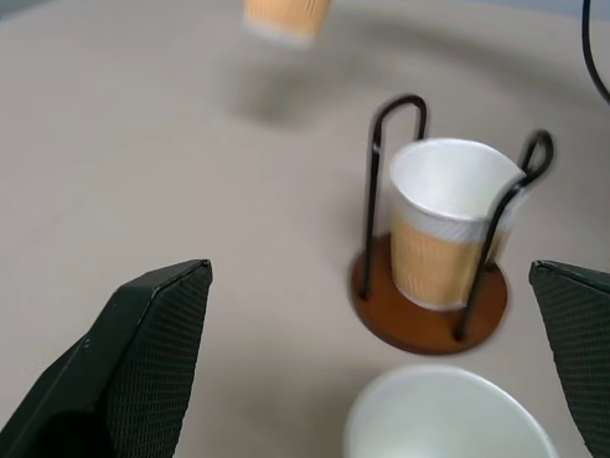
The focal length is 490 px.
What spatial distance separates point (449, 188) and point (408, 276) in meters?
0.059

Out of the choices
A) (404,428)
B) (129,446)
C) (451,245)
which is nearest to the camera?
(129,446)

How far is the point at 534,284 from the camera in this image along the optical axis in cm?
10.0

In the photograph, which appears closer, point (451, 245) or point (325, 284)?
point (451, 245)

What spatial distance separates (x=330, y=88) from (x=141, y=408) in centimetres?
48.5

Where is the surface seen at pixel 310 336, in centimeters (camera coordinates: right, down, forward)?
(0.4, 6.8, 30.6)

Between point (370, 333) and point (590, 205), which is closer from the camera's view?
point (370, 333)

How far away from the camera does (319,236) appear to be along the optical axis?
0.367 m

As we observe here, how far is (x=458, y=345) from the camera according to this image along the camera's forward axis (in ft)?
0.937

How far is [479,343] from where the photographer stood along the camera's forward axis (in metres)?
0.289

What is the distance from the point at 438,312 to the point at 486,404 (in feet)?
0.375

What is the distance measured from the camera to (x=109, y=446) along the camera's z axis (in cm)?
6.1

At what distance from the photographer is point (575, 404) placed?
85 mm

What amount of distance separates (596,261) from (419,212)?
0.169 m

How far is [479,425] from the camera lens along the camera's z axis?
19.7 cm

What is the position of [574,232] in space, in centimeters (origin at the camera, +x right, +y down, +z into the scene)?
(20.2, 0.3, 35.6)

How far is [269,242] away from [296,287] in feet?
0.155

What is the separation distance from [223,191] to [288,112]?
12.9 cm

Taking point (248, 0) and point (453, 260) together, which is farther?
point (248, 0)

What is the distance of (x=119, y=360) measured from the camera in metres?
0.063

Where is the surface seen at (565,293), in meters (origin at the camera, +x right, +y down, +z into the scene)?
(0.048, 0.012, 0.088)

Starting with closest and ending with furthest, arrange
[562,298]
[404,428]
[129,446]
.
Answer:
[129,446], [562,298], [404,428]

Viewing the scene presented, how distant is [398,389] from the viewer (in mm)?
196
